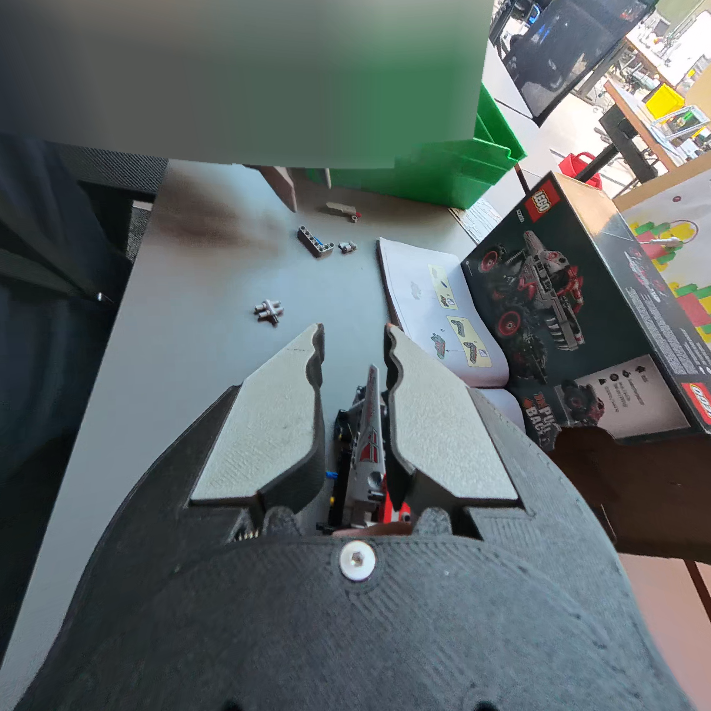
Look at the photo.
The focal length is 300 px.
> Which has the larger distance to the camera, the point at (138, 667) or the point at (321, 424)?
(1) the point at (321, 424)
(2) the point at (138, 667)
1
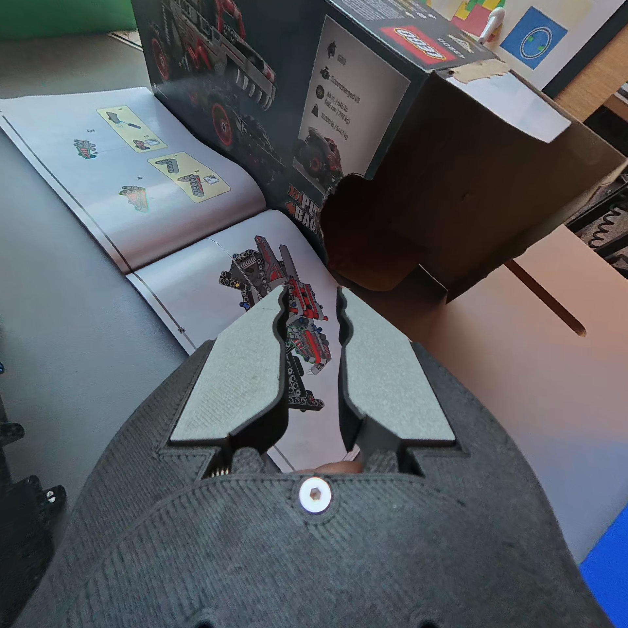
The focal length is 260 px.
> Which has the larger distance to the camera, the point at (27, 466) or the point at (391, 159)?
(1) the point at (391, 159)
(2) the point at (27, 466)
1
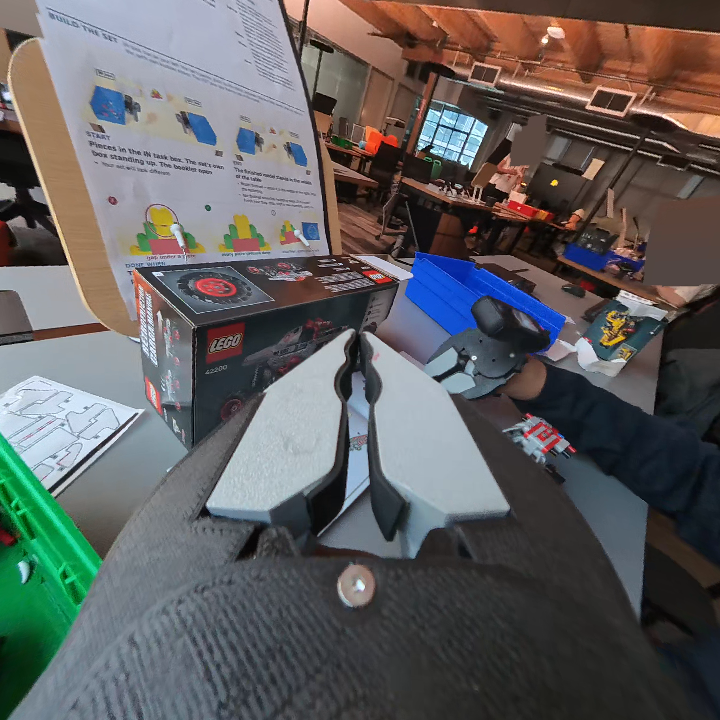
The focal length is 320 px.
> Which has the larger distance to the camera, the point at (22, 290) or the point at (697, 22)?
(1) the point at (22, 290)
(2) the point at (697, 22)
2
